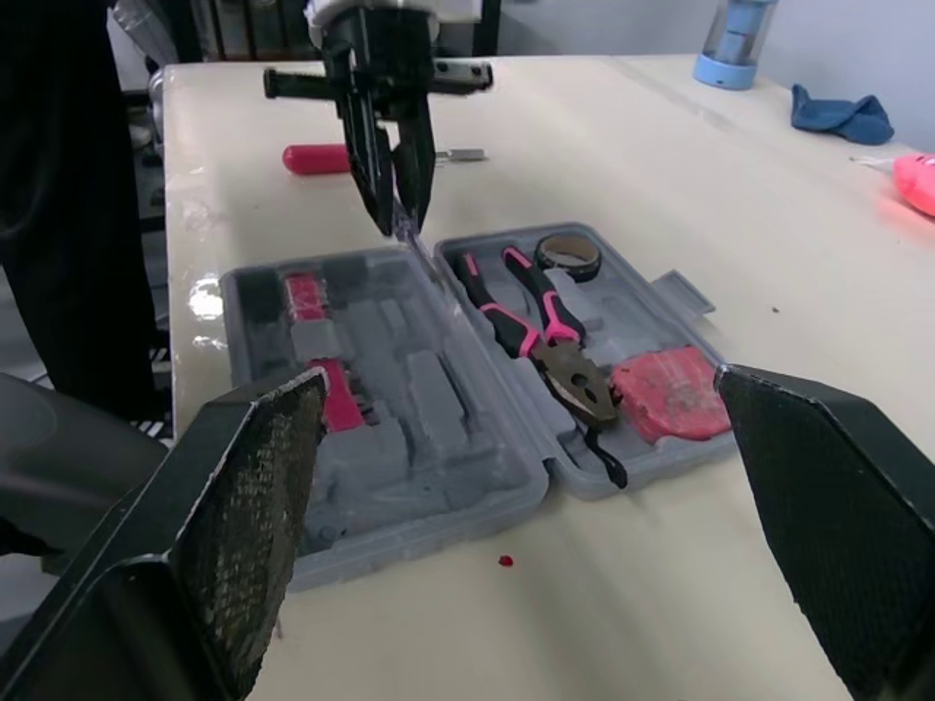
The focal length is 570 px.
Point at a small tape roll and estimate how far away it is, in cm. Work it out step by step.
Position in the image: (573, 254)
Edge pixels: (539, 243), (600, 266)
Apparent span = sqrt((600 - 539)^2 + (266 - 243)^2) = 65 px
Actual span: about 4.3 cm
Distance from the camera = focal length * actual span / apparent span = 570 * 4.3 / 65 = 37.7 cm
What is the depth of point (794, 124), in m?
0.67
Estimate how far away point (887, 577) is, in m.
0.06
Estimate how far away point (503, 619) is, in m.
0.21
